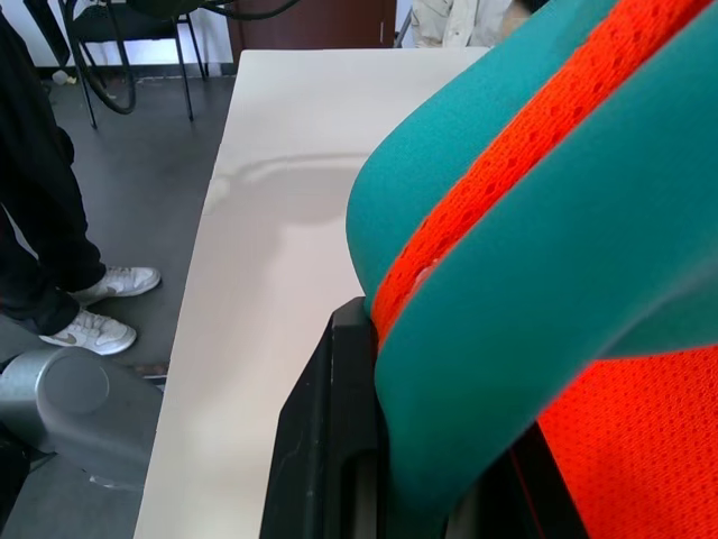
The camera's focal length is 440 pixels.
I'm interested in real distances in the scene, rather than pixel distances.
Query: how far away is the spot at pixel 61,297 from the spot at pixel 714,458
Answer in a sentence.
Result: I'd say 1.210 m.
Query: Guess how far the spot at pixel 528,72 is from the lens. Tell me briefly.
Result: Approximately 0.065 m.
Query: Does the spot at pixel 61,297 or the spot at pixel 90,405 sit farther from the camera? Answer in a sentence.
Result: I'd go with the spot at pixel 61,297.
